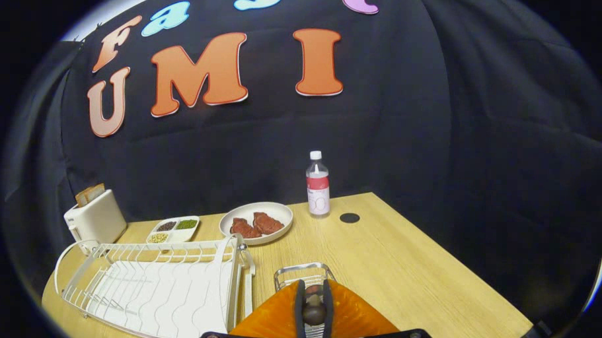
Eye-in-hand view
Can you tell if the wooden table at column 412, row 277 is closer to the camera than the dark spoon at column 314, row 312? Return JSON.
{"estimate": false}
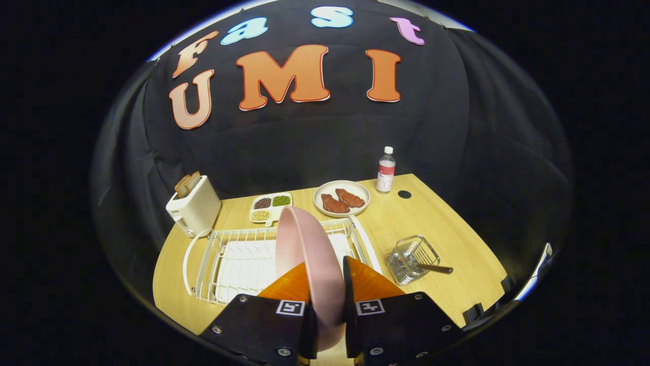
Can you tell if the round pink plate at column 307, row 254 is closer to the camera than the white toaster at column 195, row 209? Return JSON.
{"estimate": true}
